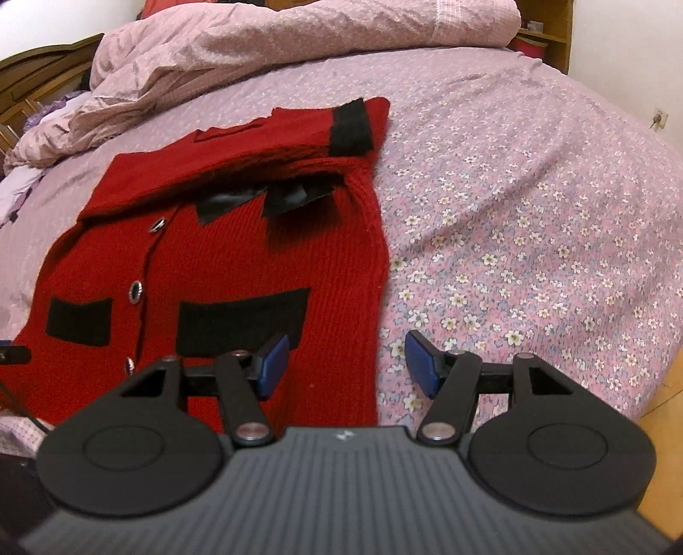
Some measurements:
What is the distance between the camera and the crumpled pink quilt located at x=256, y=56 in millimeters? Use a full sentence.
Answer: Measured from the camera, the crumpled pink quilt located at x=256, y=56 is 626 millimetres away.
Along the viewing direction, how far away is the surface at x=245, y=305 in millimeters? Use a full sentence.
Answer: From the lens, the surface at x=245, y=305 is about 212 millimetres away.
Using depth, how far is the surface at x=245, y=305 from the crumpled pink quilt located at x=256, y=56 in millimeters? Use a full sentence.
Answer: The Euclidean distance from the surface at x=245, y=305 to the crumpled pink quilt located at x=256, y=56 measures 691 millimetres.
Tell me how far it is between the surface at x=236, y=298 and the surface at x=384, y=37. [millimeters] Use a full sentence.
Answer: The segment joining the surface at x=236, y=298 and the surface at x=384, y=37 has a length of 721 millimetres.
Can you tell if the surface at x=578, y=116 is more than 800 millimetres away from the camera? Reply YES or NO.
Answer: NO
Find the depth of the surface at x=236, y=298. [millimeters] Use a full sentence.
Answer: In camera coordinates, the surface at x=236, y=298 has a depth of 217 millimetres.
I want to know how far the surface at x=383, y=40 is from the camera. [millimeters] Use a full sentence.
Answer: The surface at x=383, y=40 is at a depth of 627 millimetres.
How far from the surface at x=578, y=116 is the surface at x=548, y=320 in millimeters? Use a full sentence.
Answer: Going straight from the surface at x=548, y=320 to the surface at x=578, y=116 covers 350 millimetres.
